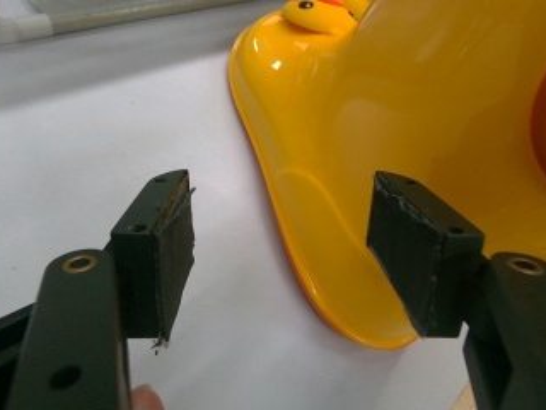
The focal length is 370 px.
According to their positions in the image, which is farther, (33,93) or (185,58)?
(185,58)

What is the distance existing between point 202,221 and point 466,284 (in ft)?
0.380

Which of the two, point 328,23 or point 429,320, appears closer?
point 429,320

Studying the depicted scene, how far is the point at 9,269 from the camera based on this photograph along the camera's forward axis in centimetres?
13.1

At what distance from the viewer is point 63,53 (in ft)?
0.637

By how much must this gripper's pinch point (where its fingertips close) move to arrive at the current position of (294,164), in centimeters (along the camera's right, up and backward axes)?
(1.0, 1.4, -6.9)

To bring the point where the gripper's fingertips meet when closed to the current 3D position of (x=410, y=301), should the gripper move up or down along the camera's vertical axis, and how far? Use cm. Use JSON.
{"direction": "down", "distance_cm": 2.7}

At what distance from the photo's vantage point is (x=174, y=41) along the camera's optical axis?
0.753ft

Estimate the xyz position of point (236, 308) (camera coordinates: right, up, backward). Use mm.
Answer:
(-15, -43, -152)

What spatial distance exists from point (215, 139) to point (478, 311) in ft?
0.502

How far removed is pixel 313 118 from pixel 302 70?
0.030 meters

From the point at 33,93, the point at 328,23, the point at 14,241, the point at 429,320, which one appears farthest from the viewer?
the point at 328,23

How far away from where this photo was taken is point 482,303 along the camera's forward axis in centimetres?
7.4

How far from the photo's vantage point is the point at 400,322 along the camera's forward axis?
153 mm

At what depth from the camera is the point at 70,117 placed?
0.175 m

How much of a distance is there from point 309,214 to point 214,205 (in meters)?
0.045

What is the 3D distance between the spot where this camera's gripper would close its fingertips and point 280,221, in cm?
6.8

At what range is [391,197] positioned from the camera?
9.7 centimetres

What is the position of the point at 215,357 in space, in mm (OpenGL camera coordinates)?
(-22, -58, -139)

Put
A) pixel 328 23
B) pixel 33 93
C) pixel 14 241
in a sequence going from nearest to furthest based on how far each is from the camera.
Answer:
pixel 14 241
pixel 33 93
pixel 328 23

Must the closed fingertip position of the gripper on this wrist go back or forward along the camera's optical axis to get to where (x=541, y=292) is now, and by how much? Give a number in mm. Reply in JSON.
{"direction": "back", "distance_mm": 42}

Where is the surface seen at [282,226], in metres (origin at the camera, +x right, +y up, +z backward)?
(0.004, -0.010, -0.174)

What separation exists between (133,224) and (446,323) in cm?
7.1

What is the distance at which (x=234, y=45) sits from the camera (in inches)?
9.17

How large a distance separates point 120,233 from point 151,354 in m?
0.077

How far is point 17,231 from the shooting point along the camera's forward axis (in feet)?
0.456

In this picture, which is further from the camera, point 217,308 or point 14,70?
point 14,70
